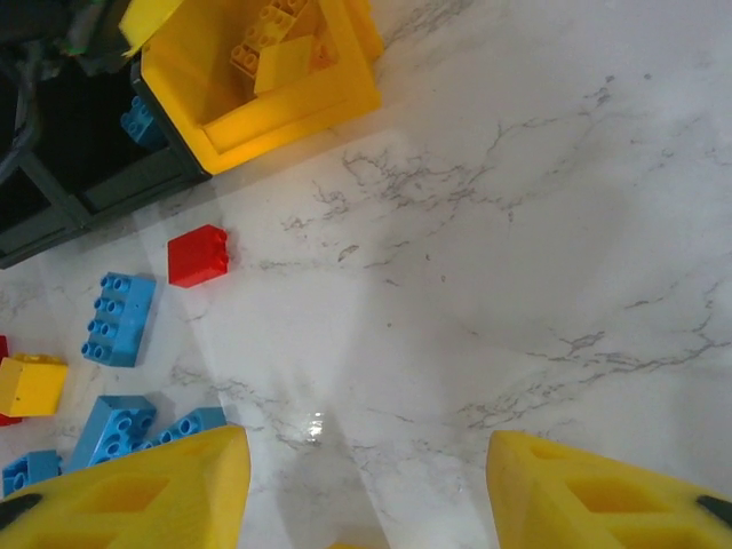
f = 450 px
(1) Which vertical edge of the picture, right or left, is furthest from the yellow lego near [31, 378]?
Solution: right
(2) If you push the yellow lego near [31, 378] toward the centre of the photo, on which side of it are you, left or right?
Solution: left
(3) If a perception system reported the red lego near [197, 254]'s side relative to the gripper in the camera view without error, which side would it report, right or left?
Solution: left
